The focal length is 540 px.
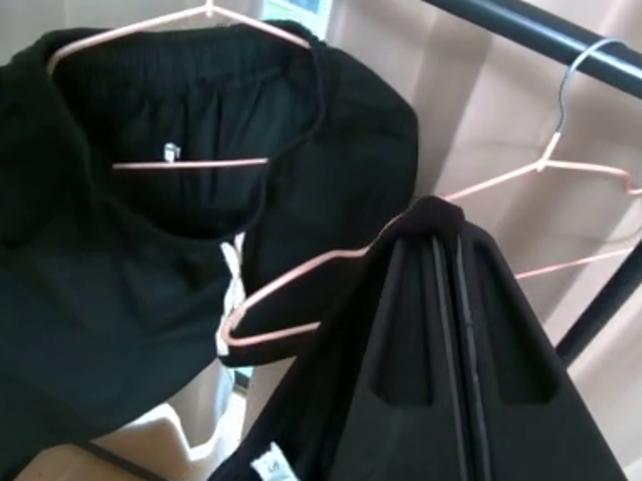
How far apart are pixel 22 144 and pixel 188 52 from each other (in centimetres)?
14.0

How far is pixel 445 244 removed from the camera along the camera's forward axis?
114 mm

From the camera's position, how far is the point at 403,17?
56.8 cm

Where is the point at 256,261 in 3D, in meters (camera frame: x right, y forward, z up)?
(-0.063, 0.579, -0.022)

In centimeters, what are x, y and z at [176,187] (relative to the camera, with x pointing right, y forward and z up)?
(-12.9, 52.7, 4.8)

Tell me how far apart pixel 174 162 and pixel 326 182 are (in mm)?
144

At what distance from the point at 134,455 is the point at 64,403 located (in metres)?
0.756

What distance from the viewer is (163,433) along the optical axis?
136.7 cm

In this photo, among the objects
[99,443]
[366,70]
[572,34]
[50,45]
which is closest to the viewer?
[572,34]

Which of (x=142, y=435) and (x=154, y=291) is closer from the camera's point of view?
(x=154, y=291)

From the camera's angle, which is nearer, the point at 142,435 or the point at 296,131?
the point at 296,131

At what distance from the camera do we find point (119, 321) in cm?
55.9

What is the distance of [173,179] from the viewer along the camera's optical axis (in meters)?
0.521

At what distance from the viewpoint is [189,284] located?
1.743 ft

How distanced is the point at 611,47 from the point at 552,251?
14.24 inches

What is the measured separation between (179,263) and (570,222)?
0.423 metres

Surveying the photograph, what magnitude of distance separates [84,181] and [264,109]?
0.552 ft

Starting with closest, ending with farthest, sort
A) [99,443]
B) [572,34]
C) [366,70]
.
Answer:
[572,34] → [366,70] → [99,443]

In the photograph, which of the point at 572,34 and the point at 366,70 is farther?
the point at 366,70

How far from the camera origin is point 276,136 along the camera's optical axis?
53.8 cm

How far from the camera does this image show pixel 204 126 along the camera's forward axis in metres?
0.512

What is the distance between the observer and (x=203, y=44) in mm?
463

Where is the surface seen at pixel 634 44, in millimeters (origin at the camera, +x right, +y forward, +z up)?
(307, 499, 194)
